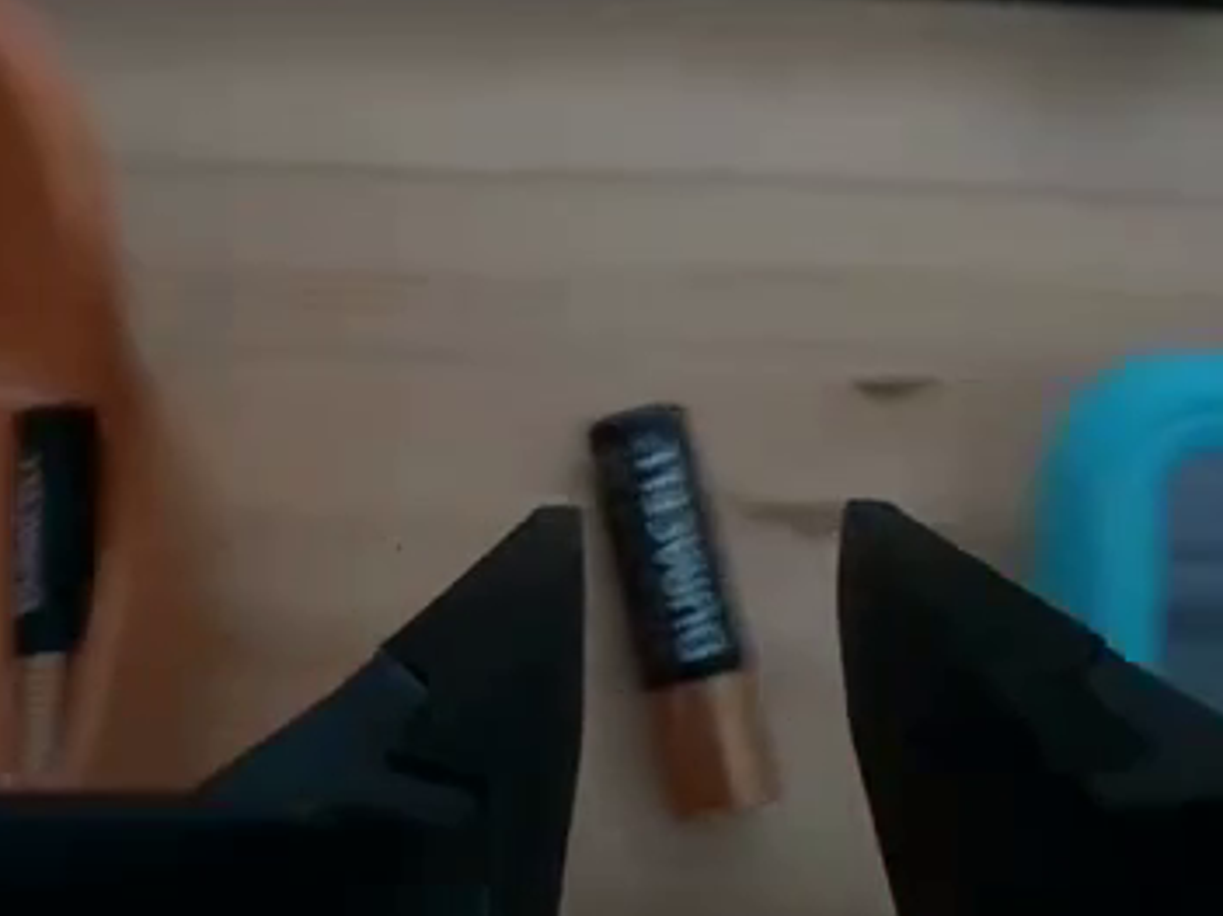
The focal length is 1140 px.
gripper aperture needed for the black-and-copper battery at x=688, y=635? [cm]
approximately 1.2cm
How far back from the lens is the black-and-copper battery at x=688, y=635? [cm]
approximately 13.7cm
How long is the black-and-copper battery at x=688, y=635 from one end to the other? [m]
approximately 0.049m
